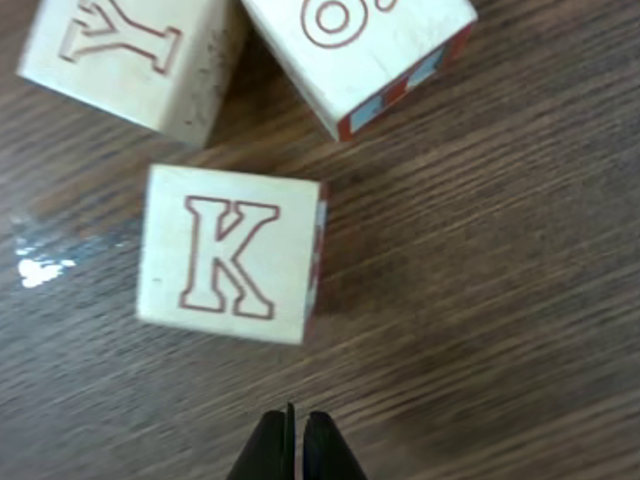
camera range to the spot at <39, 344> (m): 0.13
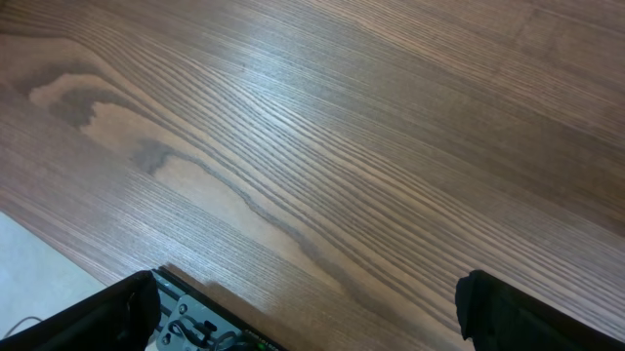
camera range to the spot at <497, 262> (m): 0.32
